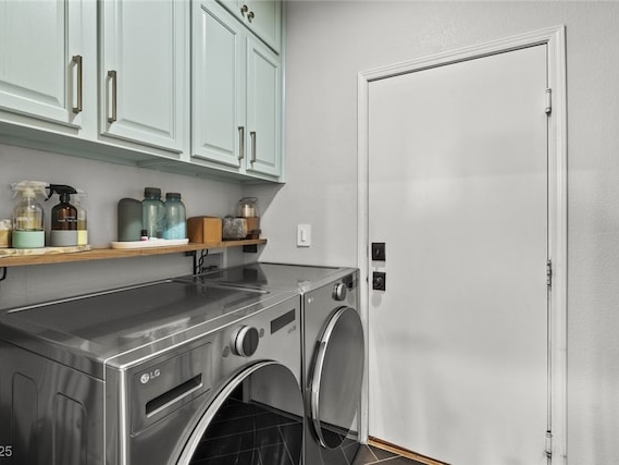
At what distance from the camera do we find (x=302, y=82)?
2017mm

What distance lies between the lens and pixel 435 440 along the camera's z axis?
5.62 feet

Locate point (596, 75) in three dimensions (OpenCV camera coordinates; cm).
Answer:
(117, -64, 140)

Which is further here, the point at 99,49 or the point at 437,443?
the point at 437,443

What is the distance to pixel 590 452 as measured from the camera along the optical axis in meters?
1.43

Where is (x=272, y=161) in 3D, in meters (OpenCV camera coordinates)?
(-0.22, -0.41, 1.93)

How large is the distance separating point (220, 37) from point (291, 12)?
0.78 m

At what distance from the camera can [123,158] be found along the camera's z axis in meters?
1.36

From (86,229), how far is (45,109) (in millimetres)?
442

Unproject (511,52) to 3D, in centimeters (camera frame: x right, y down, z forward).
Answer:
(91, -81, 155)

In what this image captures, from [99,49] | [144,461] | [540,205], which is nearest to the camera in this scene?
[144,461]

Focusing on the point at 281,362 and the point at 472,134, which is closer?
the point at 281,362

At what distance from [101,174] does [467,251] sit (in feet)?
5.44

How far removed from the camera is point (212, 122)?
1455mm

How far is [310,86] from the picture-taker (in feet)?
6.56

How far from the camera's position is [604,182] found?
4.57 ft

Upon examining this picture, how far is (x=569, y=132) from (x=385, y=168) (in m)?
0.78

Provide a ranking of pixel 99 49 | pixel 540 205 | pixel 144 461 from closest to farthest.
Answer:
1. pixel 144 461
2. pixel 99 49
3. pixel 540 205

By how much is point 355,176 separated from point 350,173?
3 cm

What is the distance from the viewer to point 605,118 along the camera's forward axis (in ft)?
4.56

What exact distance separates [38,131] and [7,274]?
0.49 metres

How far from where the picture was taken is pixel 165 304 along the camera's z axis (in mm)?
1112

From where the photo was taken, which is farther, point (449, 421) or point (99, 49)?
point (449, 421)
